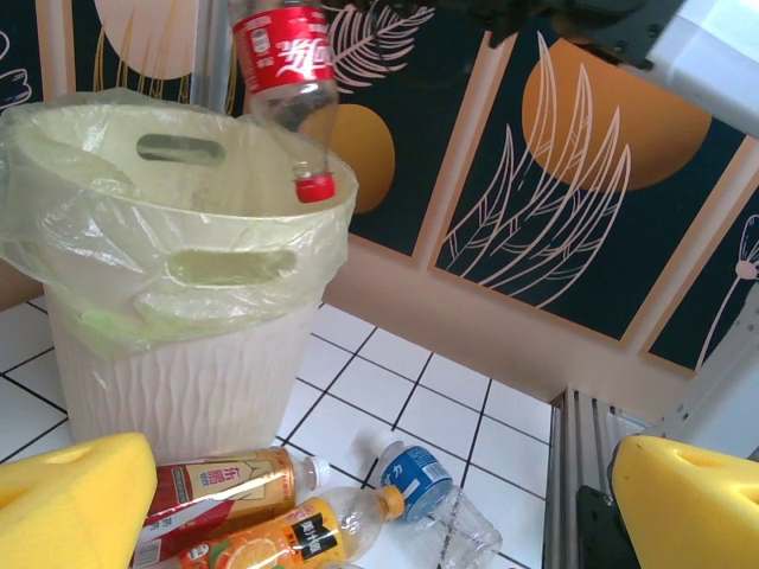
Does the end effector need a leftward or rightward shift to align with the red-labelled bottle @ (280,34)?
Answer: I'd say left.
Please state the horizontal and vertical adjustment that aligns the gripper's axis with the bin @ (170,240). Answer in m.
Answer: Shift 0.130 m left and 0.029 m down.
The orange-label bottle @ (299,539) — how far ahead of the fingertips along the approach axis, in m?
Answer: Roughly 0.175 m.
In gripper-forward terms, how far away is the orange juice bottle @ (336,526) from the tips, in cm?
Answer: Something like 19.1 cm.
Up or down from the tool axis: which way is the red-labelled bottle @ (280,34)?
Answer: Move up.
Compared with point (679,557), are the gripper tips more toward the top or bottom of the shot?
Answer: The gripper tips are nearer the top of the shot than point (679,557).
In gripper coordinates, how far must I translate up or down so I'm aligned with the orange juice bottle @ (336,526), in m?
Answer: Shift 0.281 m down.
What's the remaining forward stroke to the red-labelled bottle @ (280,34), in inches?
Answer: Roughly 10.7 in ahead of the tips.
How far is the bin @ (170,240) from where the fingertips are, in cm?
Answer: roughly 24.0 cm
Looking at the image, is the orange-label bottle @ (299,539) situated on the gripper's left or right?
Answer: Left for the orange-label bottle @ (299,539).
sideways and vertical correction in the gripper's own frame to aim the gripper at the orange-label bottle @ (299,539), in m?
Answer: Move 0.065 m left and 0.275 m down.
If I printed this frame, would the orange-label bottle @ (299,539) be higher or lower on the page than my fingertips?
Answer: In the frame, the orange-label bottle @ (299,539) appears lower than the fingertips.
